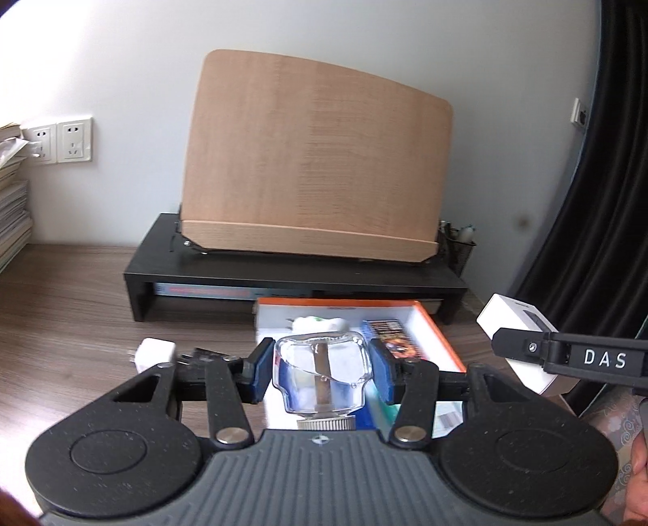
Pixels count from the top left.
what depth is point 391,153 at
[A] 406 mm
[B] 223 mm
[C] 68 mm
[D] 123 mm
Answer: A
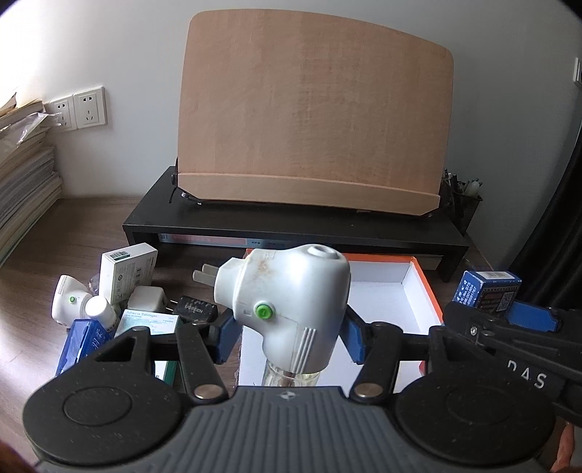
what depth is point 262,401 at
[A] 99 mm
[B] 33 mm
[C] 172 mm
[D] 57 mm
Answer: D
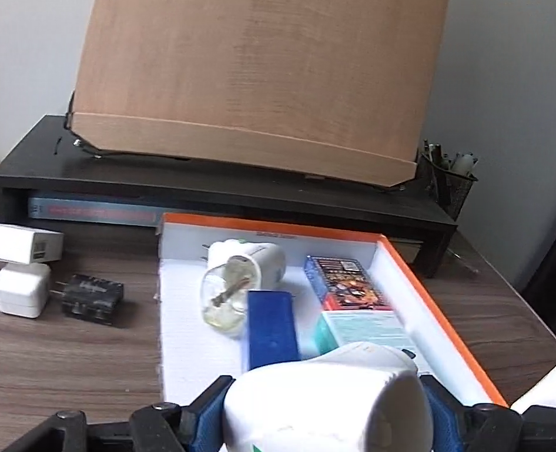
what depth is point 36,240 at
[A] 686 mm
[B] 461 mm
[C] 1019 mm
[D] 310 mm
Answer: D
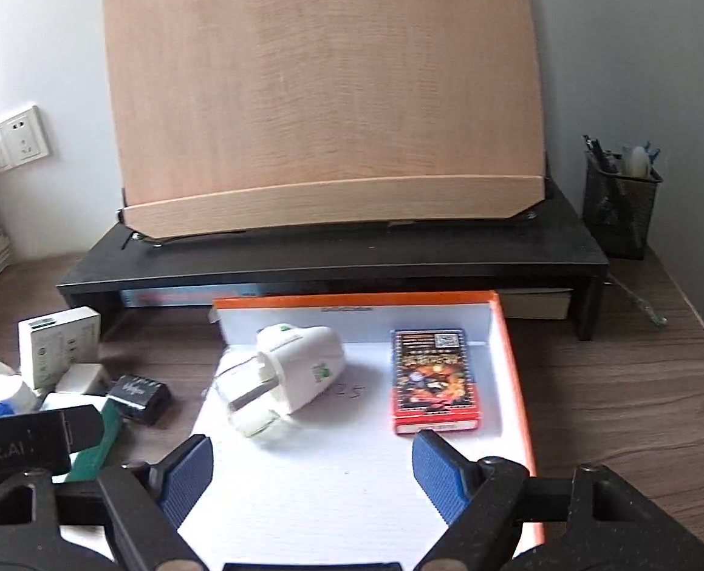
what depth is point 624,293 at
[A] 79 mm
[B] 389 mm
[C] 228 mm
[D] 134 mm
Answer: B
